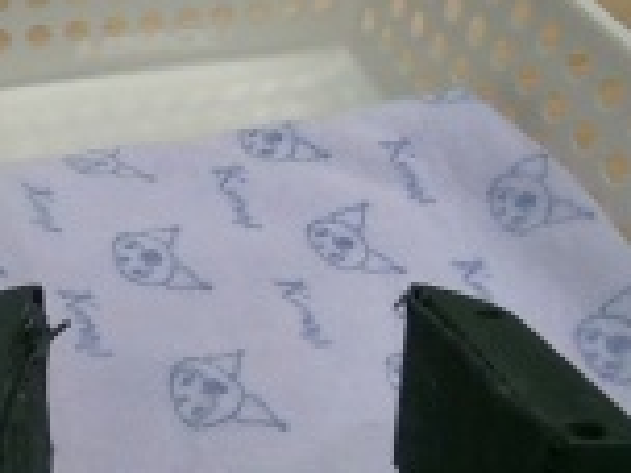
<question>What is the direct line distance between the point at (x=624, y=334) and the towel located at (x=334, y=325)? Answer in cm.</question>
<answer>Straight line: 7.8 centimetres.</answer>
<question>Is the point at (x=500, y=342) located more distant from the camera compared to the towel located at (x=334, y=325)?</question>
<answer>No.</answer>
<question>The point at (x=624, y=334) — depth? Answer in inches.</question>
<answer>10.3 inches, roughly.</answer>
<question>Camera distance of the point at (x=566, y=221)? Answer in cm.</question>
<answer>It's about 28.4 centimetres away.</answer>
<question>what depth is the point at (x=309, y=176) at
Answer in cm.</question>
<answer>Roughly 29.3 centimetres.</answer>
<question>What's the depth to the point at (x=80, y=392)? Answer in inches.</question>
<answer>Maybe 8.0 inches.</answer>
